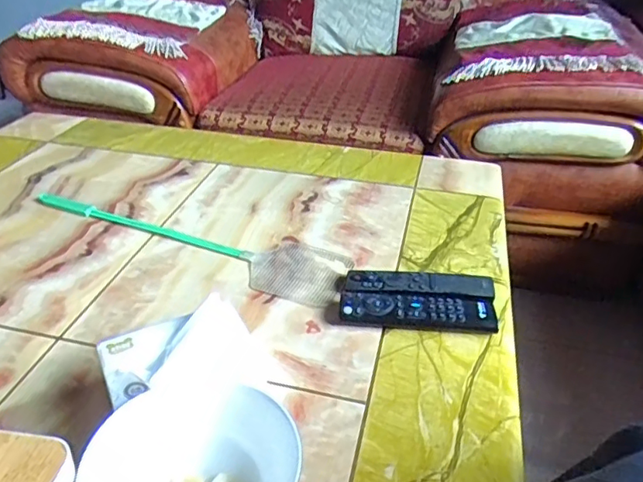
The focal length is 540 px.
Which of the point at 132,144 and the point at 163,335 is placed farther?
the point at 132,144

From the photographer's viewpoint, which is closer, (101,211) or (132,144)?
(101,211)

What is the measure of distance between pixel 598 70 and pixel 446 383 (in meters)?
0.92

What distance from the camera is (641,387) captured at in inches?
45.04

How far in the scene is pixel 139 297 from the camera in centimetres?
60.3

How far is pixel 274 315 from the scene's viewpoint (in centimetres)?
58.1

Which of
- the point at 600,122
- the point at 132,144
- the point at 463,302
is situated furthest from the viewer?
the point at 600,122

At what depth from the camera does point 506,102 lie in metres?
1.14

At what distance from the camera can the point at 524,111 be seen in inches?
44.84

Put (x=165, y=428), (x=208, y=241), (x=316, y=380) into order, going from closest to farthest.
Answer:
(x=165, y=428) → (x=316, y=380) → (x=208, y=241)

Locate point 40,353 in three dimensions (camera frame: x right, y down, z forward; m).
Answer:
(-0.273, 0.110, 0.528)

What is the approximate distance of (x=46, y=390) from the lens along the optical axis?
19.33 inches

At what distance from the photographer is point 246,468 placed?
394mm

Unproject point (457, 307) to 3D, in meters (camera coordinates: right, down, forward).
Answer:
(0.143, 0.070, 0.571)

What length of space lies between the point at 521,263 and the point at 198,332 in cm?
105.7

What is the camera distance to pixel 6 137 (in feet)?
3.16

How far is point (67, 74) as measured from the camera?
1.35m

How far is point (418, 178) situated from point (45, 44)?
3.341 feet

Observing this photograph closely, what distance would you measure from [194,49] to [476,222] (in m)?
0.93

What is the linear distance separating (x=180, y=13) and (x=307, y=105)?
0.54m

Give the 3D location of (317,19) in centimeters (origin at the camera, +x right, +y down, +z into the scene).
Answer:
(-1.3, -65.9, 161.8)

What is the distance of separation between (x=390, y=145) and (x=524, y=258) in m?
0.43

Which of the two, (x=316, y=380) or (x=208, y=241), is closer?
(x=316, y=380)
